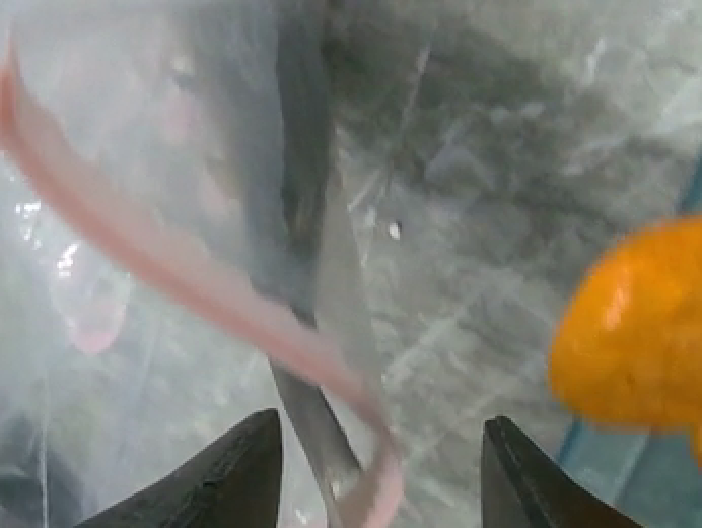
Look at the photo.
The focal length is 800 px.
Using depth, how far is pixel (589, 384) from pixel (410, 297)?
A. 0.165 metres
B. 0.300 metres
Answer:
A. 0.165 metres
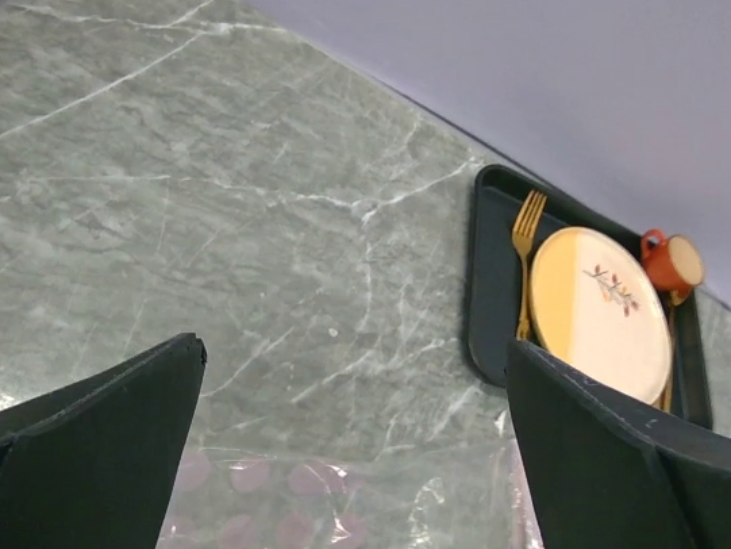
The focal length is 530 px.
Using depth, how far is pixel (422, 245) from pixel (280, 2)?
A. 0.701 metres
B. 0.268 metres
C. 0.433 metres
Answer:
B. 0.268 metres
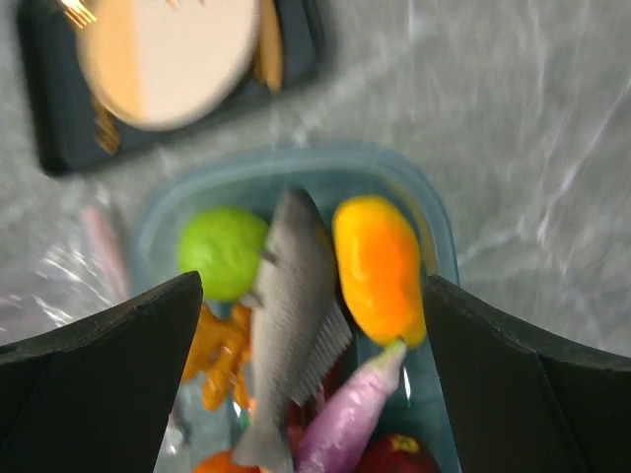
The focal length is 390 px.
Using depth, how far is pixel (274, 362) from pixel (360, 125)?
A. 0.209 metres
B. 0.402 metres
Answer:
A. 0.209 metres
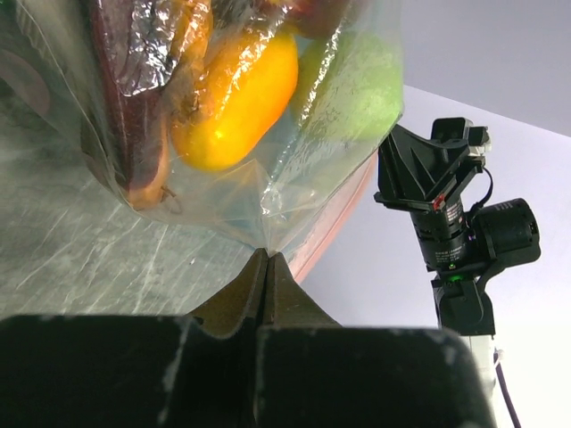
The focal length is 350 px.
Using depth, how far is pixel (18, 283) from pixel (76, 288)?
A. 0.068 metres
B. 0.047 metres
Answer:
B. 0.047 metres
